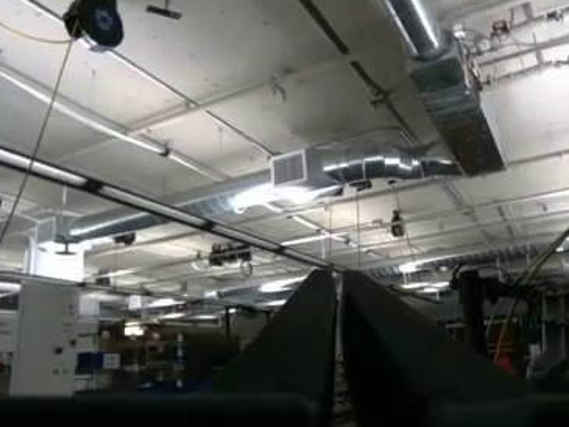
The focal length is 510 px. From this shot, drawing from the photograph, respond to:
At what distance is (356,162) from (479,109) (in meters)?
0.915

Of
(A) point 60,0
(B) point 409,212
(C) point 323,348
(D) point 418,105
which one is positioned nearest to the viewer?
(C) point 323,348

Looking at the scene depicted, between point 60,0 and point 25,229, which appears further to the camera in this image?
point 25,229

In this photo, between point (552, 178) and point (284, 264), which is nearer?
point (552, 178)

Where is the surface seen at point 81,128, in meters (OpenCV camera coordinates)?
(-1.474, -0.618, 3.662)

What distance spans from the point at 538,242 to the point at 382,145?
8.863ft

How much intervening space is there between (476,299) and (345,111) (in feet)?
8.520

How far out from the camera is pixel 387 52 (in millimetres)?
3035

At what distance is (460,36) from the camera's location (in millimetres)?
2663

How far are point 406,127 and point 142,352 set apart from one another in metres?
3.390

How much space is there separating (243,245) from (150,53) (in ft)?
8.181

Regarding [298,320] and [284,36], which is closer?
[298,320]

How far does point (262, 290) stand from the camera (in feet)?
17.749

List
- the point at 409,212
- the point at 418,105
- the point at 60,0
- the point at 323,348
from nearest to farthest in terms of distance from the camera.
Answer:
the point at 323,348 → the point at 60,0 → the point at 418,105 → the point at 409,212

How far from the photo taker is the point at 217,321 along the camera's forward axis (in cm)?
522.4

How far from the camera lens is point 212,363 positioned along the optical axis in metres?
4.704

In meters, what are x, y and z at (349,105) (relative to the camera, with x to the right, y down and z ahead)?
(0.465, -0.770, 3.562)

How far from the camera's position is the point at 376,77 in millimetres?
3253

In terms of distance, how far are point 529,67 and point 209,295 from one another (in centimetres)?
376.1

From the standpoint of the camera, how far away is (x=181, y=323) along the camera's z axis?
5.187 meters

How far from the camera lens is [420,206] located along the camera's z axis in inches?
197.02

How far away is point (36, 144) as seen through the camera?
3.693 metres

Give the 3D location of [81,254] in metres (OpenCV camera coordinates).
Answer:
(-2.098, 0.427, 5.244)
